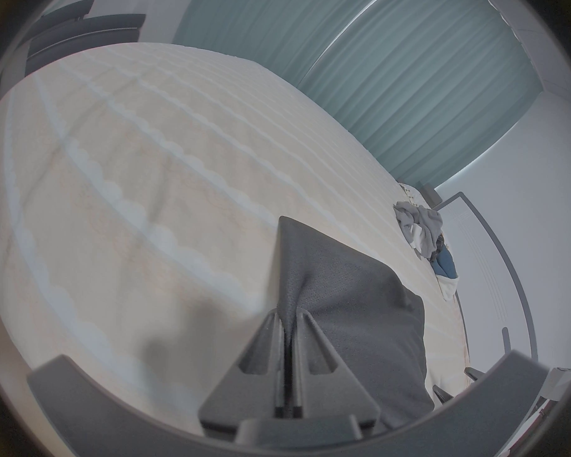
[request] Is the spot at (353, 267) further away from the camera than the spot at (149, 249)? (Y/N)
[reply] Y
[request] Give me the depth of the spot at (382, 246). (Unit: centimeters) Number only.
[reply] 29.3
[request] Estimate the real-world distance between the spot at (191, 327) and the spot at (280, 172). (Unit: centimeters) Number only.
[reply] 19.3
